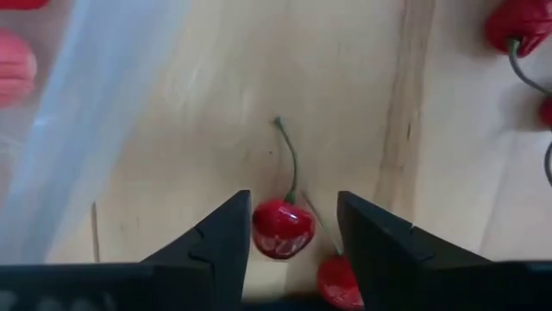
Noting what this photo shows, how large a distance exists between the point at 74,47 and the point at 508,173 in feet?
0.616

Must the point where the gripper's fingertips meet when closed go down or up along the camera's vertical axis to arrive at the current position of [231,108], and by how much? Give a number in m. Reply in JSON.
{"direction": "up", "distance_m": 0.037}

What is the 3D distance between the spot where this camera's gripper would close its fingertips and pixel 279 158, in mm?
21

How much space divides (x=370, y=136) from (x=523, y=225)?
8.5 cm

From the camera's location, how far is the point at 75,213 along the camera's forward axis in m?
0.123

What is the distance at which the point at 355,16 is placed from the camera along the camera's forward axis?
0.355 ft

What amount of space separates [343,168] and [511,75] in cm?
7.7

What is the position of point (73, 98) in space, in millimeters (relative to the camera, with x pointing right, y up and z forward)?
(-81, 22, 112)

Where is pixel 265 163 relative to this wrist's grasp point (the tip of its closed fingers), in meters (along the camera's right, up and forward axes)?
(-0.015, 0.014, 0.011)

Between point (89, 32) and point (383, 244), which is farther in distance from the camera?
point (89, 32)

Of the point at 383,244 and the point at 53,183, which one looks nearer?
the point at 383,244

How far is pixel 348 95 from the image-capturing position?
0.114m

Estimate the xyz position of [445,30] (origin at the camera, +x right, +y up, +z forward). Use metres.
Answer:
(0.067, 0.048, 0.110)

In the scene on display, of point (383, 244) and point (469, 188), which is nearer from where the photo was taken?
point (383, 244)

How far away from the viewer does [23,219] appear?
123mm

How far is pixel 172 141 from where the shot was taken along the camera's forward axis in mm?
117

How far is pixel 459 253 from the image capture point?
2.43 inches

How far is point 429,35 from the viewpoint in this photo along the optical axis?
4.33 inches

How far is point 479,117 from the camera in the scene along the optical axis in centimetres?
11.7

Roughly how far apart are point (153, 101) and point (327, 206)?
3.35 inches

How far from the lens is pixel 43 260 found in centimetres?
12.7

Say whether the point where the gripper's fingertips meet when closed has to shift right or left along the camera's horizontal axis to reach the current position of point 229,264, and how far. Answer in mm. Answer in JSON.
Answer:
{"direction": "left", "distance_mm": 22}

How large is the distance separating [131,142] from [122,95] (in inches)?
0.75

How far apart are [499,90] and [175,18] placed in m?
0.133

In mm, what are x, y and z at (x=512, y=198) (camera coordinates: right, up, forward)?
(107, -20, 125)
